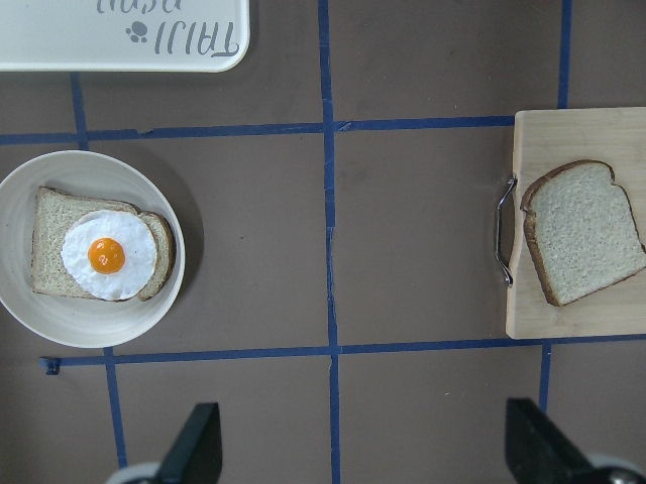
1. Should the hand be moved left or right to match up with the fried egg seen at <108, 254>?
left
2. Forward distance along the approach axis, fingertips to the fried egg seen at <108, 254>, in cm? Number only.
30.2
